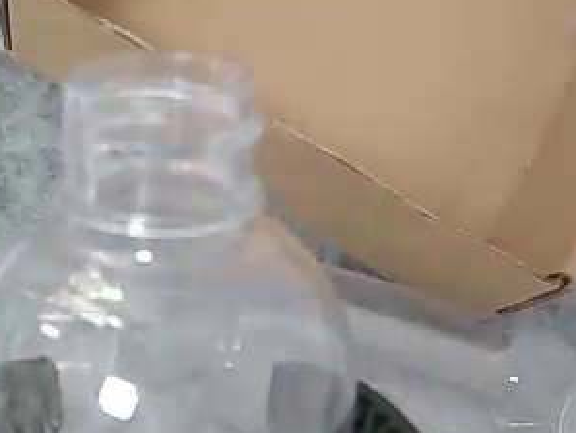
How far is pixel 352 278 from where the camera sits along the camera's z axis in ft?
0.921

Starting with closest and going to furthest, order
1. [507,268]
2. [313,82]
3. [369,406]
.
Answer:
1. [369,406]
2. [507,268]
3. [313,82]

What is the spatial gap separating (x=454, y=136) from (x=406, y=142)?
0.062 feet

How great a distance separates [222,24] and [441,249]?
117 mm

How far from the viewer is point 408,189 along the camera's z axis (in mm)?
315

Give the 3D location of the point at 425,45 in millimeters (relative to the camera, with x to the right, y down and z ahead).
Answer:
(51, -63, 333)

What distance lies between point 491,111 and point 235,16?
0.100 meters

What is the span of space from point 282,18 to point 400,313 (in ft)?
0.393

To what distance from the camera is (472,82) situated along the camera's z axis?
33.3cm

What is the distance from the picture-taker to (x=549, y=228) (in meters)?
0.279

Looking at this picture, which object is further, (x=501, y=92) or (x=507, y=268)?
(x=501, y=92)

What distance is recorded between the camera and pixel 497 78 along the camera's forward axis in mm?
335

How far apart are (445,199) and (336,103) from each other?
0.168 feet

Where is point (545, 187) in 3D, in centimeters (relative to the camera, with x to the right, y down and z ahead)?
(8.6, -1.0, 30.3)

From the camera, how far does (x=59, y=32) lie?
245 mm

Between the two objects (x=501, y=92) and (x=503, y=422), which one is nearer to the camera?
(x=503, y=422)

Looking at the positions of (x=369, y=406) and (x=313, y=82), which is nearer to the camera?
(x=369, y=406)

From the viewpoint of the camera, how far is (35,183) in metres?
0.263

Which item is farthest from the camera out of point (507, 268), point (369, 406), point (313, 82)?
point (313, 82)

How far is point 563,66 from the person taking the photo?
34.3cm

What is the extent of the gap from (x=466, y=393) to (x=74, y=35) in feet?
0.509

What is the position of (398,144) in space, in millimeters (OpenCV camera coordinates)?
(39, -26, 319)

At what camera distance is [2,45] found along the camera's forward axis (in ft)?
0.884
